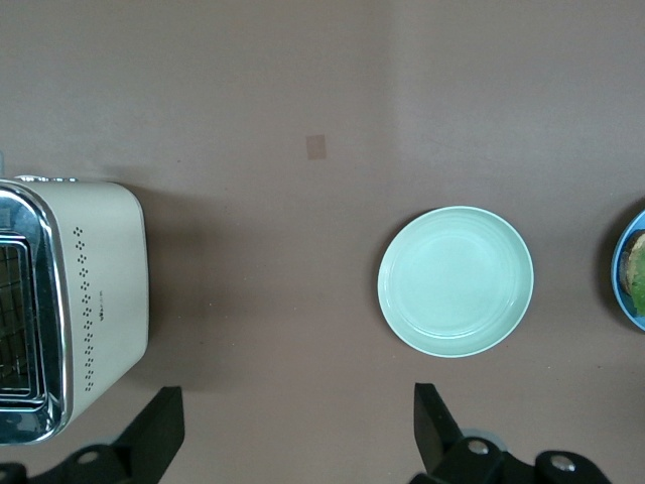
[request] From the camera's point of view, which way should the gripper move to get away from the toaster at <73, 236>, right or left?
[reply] Right.
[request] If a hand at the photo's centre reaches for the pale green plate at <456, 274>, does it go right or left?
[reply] Right.
